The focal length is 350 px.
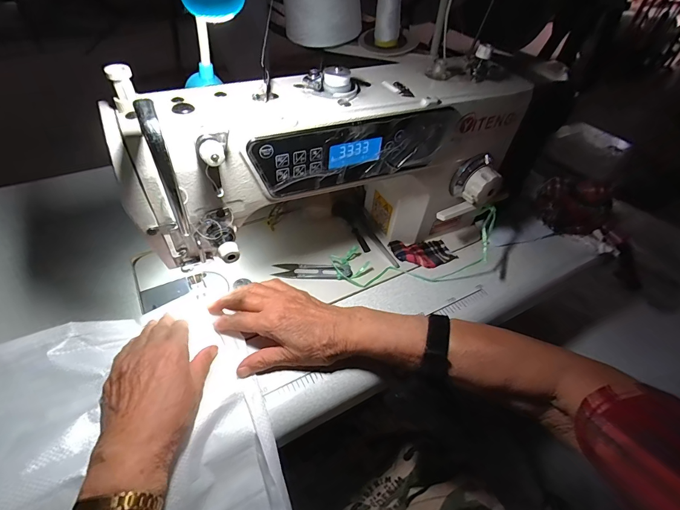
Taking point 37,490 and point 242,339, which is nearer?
point 37,490

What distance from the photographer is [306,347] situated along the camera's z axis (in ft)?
1.141

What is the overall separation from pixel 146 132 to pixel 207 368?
8.94 inches

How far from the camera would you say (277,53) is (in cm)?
112.7

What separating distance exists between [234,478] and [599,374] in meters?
0.326

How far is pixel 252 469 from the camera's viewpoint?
1.057 ft

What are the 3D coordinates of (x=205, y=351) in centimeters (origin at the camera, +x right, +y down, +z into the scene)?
(-13.6, 9.8, 35.4)

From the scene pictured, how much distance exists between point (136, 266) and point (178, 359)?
191mm

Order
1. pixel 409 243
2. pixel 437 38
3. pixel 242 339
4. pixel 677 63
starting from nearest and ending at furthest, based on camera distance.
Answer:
pixel 242 339 < pixel 409 243 < pixel 437 38 < pixel 677 63

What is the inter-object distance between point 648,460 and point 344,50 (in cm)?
76.4

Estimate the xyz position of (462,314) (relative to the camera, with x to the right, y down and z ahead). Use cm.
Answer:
(14.9, 7.3, 42.6)

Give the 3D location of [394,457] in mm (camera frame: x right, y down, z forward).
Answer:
(76, 284, 491)

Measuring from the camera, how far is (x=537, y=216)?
51.8 centimetres

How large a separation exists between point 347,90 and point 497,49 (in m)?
1.769

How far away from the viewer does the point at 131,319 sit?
38.3 cm

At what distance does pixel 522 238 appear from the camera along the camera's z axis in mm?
513

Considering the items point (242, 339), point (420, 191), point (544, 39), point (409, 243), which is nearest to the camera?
point (242, 339)

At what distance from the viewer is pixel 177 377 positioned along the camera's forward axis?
0.298 meters

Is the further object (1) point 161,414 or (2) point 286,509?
(2) point 286,509

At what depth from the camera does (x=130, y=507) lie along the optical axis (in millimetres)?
230

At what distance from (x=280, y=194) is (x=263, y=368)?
0.174 m

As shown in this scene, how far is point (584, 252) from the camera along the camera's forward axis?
19.35 inches
